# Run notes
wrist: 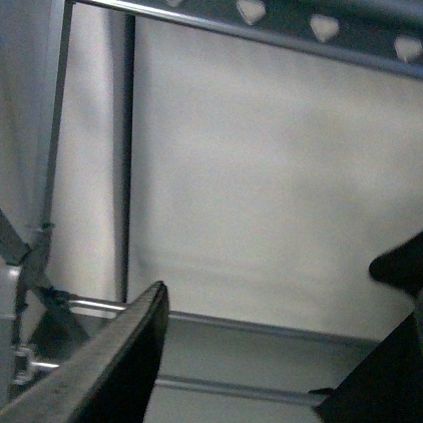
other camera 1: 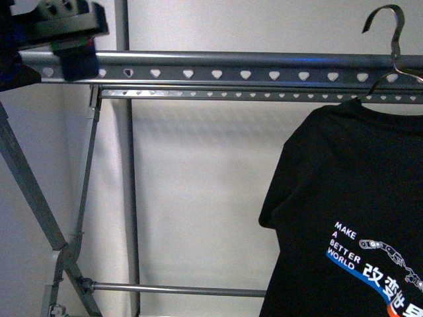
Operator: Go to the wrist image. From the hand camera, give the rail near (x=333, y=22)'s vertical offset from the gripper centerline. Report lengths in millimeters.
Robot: Up by 49 mm.
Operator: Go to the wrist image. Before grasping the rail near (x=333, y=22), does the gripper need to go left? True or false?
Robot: False.
